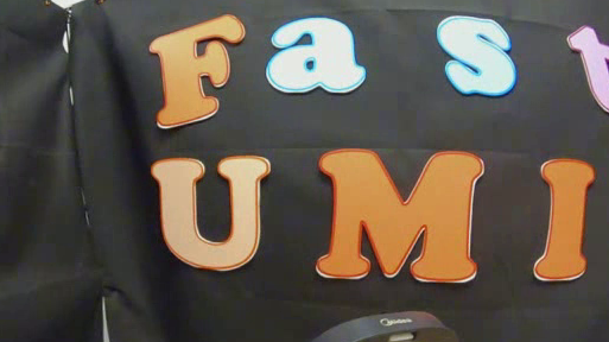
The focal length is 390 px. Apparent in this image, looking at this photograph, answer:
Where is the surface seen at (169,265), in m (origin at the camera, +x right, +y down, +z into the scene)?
(-0.373, 0.301, 0.977)

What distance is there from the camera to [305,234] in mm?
859

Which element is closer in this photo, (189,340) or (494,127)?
(494,127)

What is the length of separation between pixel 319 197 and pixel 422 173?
24.0 centimetres

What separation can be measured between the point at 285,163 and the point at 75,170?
2.069 feet

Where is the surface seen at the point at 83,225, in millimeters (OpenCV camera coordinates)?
(-641, 172, 958)

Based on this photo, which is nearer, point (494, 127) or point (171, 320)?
point (494, 127)

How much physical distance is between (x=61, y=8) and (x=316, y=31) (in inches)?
33.47

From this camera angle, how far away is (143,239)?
39.89 inches

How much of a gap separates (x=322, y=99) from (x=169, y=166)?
1.447ft

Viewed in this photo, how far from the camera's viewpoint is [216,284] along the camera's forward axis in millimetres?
913

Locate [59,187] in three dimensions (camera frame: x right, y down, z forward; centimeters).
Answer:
(-66.4, 3.6, 87.9)

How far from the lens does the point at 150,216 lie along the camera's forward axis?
1006 millimetres

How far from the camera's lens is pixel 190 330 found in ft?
3.103

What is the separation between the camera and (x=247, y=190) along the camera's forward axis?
0.895m

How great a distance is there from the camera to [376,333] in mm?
365

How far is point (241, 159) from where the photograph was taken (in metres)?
0.903

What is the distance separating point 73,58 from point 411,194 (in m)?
1.080

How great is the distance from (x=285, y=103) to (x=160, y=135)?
35.2 centimetres

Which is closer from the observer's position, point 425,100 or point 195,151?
point 425,100

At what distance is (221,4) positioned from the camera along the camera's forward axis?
0.954 m
